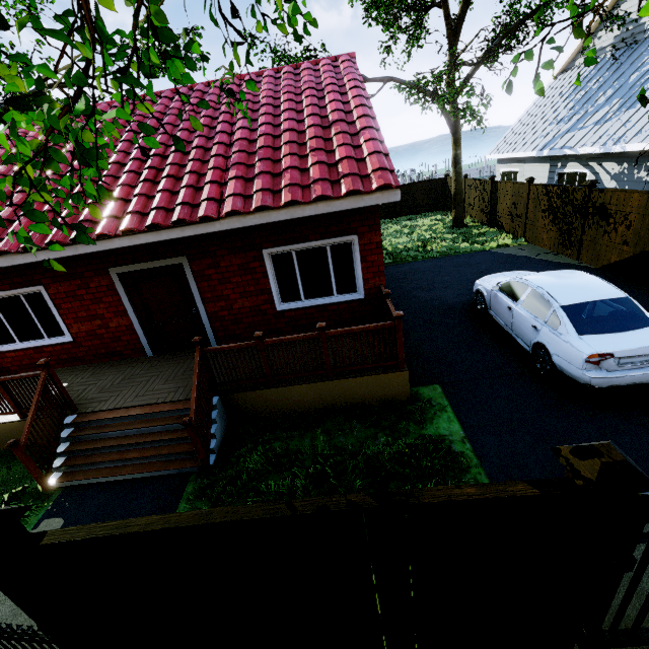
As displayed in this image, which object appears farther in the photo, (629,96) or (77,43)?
(629,96)

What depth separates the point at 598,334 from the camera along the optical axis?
5.38m

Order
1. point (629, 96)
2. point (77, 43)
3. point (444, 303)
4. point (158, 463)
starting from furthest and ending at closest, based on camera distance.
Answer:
point (629, 96) > point (444, 303) > point (158, 463) > point (77, 43)

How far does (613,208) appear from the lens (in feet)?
30.7

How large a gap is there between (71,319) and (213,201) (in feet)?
15.2

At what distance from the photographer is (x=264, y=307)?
7434 mm

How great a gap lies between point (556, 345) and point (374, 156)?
473cm

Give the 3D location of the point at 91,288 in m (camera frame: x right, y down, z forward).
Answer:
(-5.19, -0.80, 7.24)

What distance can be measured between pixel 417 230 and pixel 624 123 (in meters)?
9.07

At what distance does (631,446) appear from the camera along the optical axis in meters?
4.62

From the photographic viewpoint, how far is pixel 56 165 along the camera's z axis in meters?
2.16

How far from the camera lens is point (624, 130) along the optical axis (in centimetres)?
1060

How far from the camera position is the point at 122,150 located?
7719mm

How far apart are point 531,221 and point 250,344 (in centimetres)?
1321

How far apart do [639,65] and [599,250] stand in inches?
312

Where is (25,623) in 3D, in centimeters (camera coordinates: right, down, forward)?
(-358, 358, 389)

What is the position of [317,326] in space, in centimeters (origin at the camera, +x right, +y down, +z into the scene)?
(-11, 3, 546)

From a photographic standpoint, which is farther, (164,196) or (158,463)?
(164,196)

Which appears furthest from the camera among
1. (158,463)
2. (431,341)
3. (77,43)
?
(431,341)

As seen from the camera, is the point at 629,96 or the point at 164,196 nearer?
the point at 164,196

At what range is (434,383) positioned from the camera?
6496 millimetres

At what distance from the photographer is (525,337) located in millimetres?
6590

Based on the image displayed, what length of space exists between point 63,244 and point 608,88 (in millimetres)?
18946
